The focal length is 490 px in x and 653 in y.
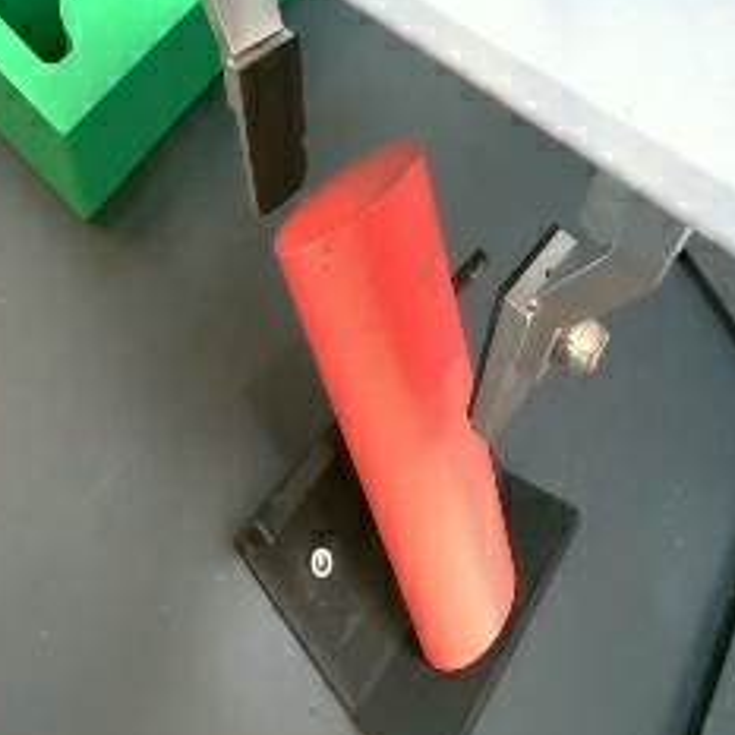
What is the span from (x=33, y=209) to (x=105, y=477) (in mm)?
97

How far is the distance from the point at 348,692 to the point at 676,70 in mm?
203

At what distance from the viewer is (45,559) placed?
186 mm

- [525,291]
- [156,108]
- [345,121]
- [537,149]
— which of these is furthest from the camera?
[537,149]

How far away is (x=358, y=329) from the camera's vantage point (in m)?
0.139

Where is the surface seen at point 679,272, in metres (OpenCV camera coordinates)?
(0.224, -0.051, 0.359)

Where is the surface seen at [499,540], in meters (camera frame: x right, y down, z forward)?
(0.054, 0.054, 0.203)

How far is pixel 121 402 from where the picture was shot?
20.9 cm

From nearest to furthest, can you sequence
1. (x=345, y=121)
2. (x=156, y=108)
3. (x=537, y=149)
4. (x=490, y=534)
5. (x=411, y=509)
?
(x=411, y=509) → (x=490, y=534) → (x=156, y=108) → (x=345, y=121) → (x=537, y=149)

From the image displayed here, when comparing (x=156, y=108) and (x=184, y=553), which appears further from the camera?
(x=156, y=108)

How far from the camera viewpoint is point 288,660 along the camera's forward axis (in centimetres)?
20.9

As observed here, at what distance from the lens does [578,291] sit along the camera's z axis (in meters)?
0.099

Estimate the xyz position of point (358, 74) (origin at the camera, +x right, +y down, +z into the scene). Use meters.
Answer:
(-0.006, -0.132, 0.296)

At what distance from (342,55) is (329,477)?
19.2 cm

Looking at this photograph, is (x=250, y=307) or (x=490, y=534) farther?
(x=250, y=307)

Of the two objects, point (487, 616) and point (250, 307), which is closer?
point (487, 616)

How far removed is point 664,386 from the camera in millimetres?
327

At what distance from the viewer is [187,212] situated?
0.239 m

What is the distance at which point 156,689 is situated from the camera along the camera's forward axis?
189mm

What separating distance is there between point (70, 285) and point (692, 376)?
0.375 m

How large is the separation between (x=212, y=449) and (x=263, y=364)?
0.039 meters

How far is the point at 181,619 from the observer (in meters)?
0.198

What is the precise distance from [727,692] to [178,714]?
0.286 metres
